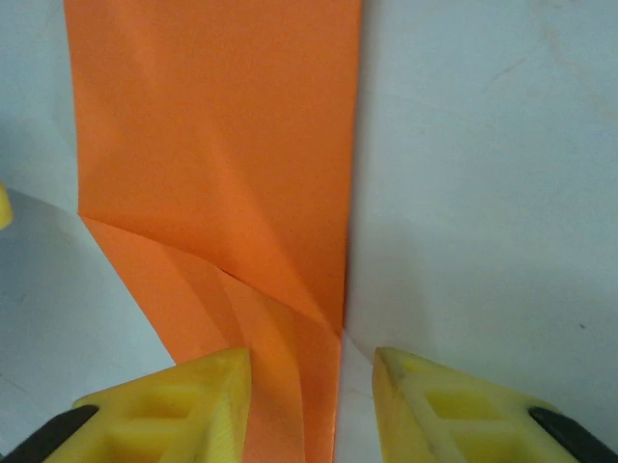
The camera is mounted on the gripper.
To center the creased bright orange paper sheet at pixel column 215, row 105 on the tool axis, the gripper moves 2.6 cm to the left and 5.7 cm up.
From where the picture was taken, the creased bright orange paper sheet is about 10.2 cm away.
